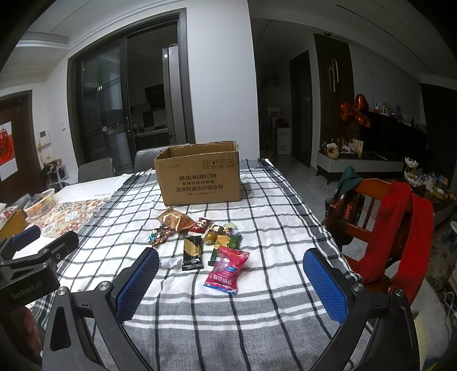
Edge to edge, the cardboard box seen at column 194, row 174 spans 0.23 m.
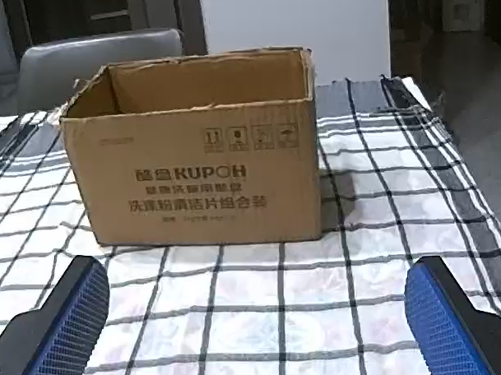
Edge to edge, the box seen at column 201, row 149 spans 0.23 m.
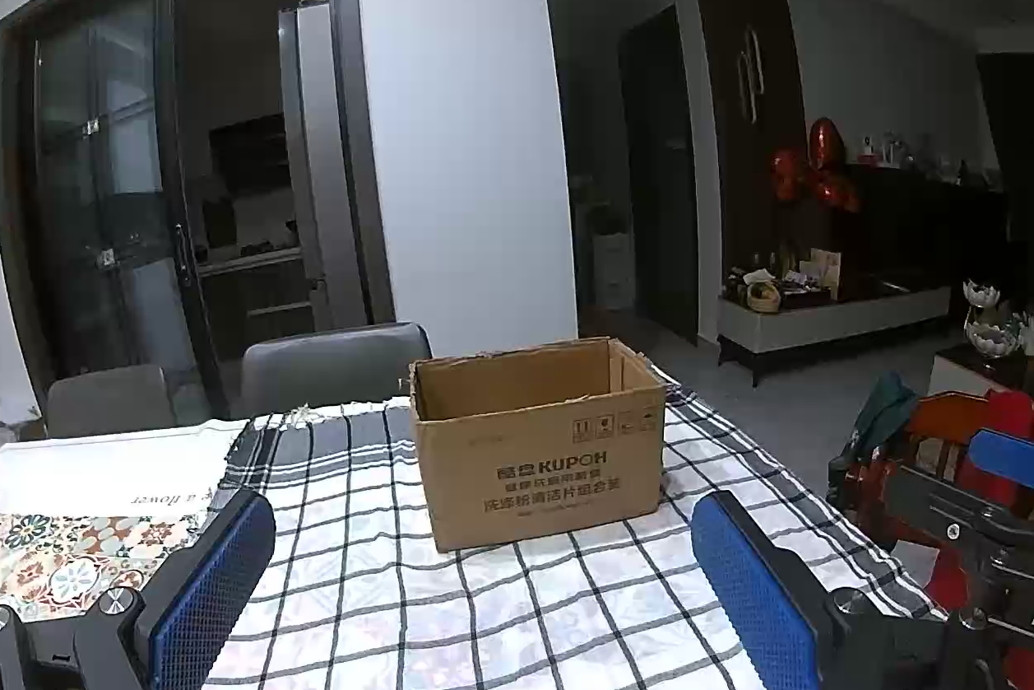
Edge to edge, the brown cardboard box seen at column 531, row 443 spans 0.23 m.
